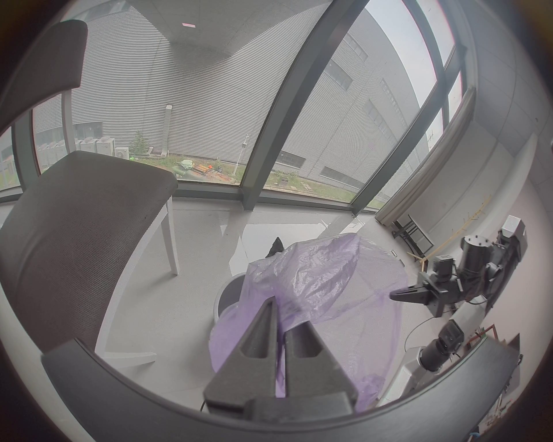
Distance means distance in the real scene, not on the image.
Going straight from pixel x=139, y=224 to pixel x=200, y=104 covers 63.8 cm.
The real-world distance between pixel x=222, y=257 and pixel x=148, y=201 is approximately 49.1 cm.
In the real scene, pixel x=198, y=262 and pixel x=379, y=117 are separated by 151.4 cm, point to point.
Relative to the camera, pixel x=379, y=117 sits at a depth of 86.4 cm.
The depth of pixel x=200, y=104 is 50.4 cm.
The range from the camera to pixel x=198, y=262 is 56.6 cm.
